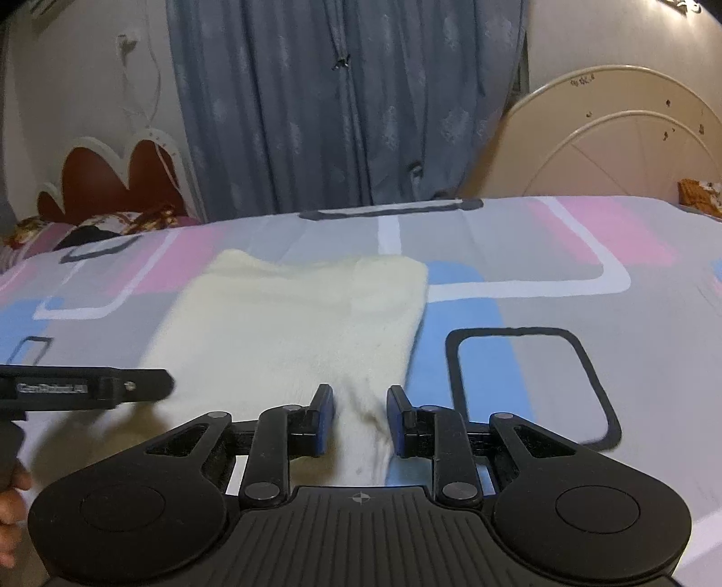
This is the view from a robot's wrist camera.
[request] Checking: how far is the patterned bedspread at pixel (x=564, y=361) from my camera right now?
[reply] 19.6cm.
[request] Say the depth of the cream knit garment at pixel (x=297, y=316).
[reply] 19.8cm.
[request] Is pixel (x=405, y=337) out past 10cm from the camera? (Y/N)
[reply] Y.
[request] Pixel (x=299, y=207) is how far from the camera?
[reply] 129.5cm.
